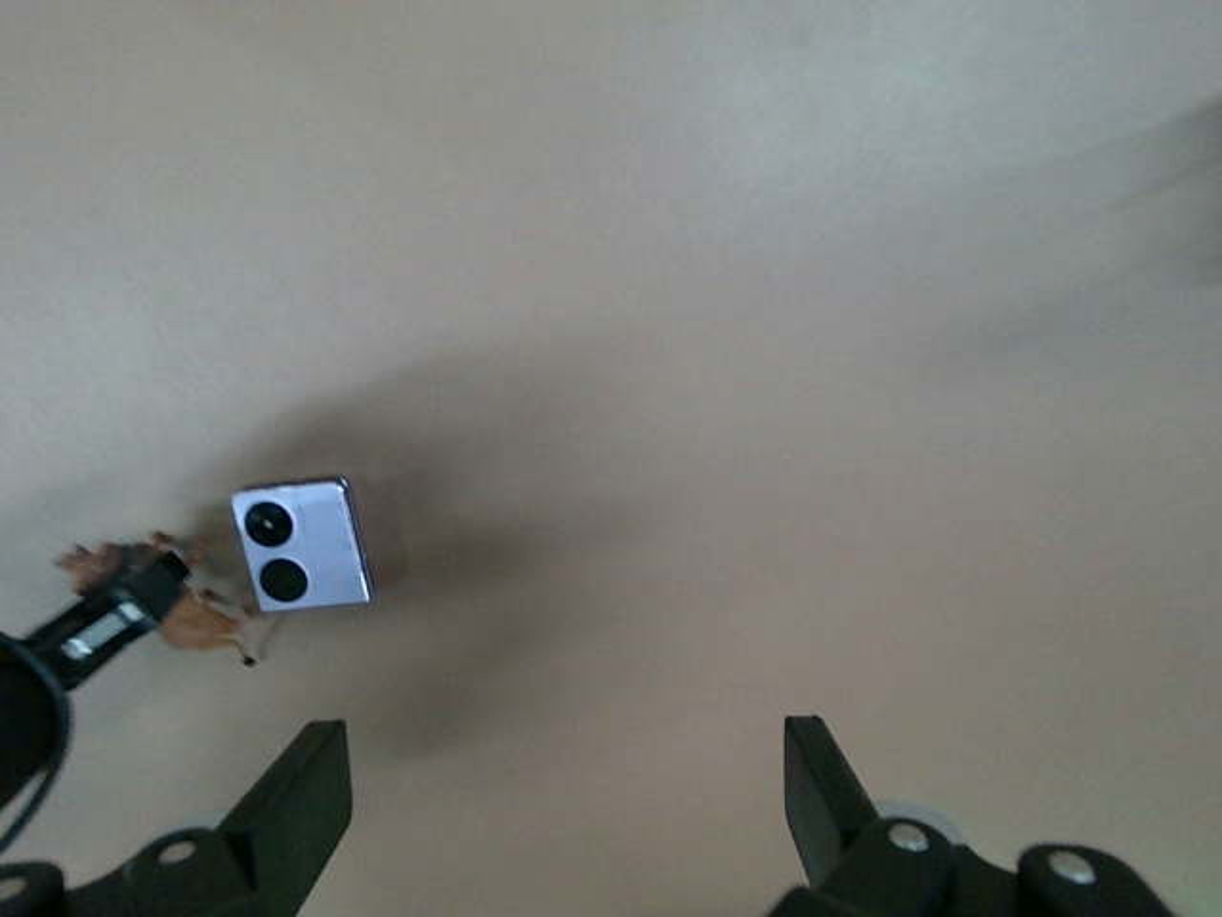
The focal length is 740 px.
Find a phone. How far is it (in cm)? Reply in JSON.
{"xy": [298, 530], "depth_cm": 46.1}
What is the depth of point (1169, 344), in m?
0.441
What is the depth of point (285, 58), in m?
0.406
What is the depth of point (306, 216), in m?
0.429
